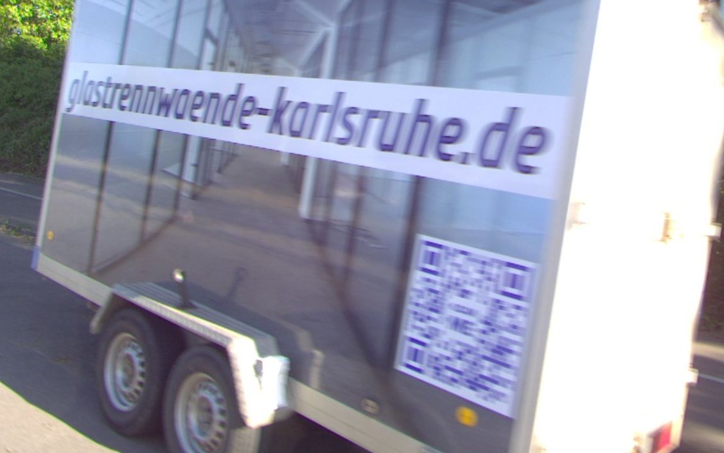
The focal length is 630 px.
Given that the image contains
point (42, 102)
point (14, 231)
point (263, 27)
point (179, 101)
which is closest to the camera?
point (263, 27)

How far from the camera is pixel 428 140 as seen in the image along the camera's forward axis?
2.52 meters

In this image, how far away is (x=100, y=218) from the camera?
4225mm

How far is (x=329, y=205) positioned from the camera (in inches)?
112

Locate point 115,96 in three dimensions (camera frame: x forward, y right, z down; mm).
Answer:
(4195, -1543, -801)

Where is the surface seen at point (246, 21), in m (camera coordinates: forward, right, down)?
(3.33, -0.59, -1.02)

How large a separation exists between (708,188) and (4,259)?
25.1ft

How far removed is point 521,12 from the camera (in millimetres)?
2229

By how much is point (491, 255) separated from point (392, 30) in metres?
1.02

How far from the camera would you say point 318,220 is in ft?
9.53

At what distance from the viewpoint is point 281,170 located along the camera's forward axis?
122 inches

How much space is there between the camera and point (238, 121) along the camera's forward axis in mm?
3340

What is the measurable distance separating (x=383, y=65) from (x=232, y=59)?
1.09 m

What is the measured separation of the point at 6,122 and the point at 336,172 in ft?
64.0

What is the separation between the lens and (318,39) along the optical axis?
2.97m

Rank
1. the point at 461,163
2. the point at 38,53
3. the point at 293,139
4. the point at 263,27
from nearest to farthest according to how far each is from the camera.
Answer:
1. the point at 461,163
2. the point at 293,139
3. the point at 263,27
4. the point at 38,53

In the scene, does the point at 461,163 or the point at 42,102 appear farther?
the point at 42,102

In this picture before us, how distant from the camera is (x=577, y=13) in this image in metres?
2.09

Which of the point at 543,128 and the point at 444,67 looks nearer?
the point at 543,128

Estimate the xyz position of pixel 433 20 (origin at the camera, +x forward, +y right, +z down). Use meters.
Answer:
(2.50, 0.29, -0.80)

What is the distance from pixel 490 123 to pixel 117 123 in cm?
272

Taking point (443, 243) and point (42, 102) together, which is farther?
point (42, 102)

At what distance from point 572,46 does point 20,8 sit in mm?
33020
